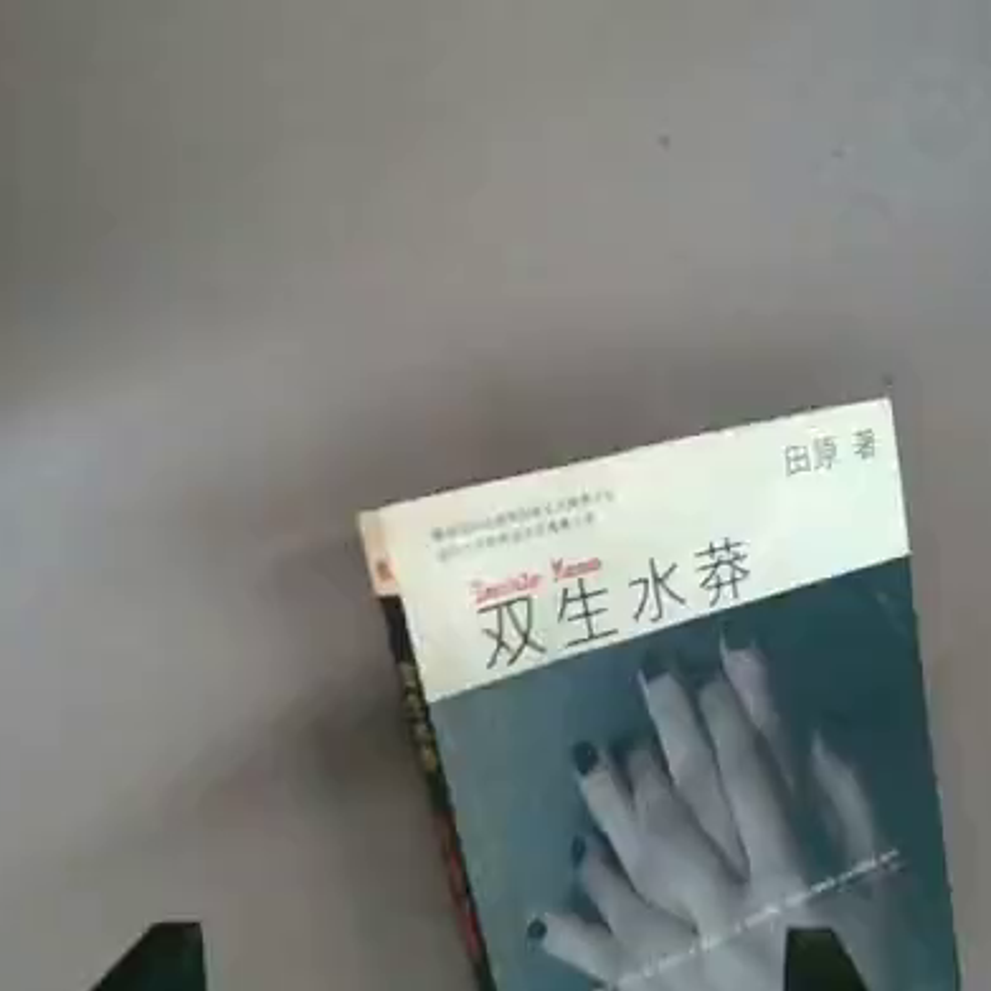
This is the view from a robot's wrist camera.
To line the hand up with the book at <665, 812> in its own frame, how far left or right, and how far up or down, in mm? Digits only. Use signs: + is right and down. +39, +20
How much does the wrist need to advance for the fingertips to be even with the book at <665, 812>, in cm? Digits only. 12.8
